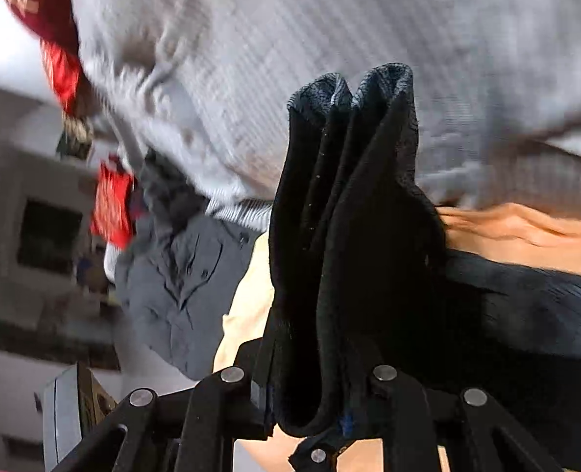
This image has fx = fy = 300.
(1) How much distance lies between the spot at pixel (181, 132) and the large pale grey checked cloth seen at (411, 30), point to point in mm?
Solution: As the crow flies, the spot at pixel (181, 132) to the large pale grey checked cloth seen at (411, 30) is 437 millimetres.
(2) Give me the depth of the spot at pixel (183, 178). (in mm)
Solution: From the viewpoint of this photo, the spot at pixel (183, 178) is 734 millimetres away.
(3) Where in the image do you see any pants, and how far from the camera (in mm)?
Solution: (351, 220), 94 millimetres
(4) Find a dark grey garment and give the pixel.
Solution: (175, 277)
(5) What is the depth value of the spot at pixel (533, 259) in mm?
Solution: The spot at pixel (533, 259) appears at a camera distance of 221 millimetres.
